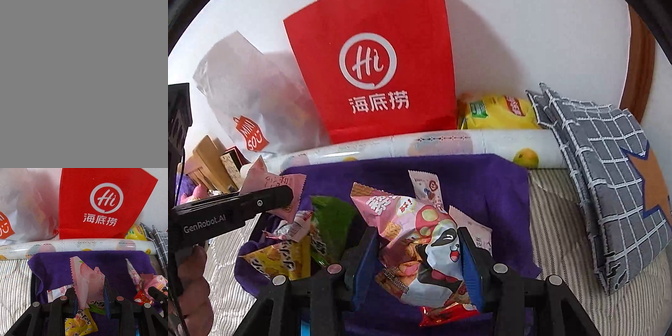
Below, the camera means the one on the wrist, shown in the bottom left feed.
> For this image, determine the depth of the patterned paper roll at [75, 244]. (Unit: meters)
0.224 m.
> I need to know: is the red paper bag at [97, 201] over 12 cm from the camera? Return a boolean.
True
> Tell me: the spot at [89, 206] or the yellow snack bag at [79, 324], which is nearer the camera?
The yellow snack bag at [79, 324].
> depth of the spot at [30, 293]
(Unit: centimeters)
16.9 cm.
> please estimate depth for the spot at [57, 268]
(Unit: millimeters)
214 mm.
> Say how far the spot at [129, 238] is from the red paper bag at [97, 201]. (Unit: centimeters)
18.7 cm.
